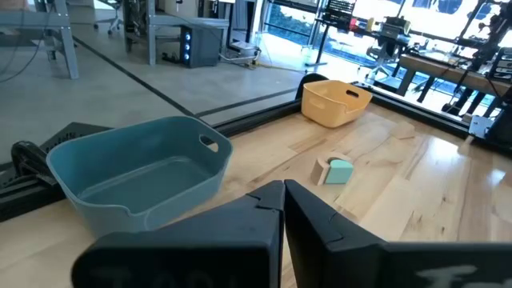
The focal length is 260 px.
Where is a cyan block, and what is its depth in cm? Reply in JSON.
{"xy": [342, 168], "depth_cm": 35.0}
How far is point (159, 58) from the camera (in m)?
3.421
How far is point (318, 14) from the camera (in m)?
4.294
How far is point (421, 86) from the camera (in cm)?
281.0
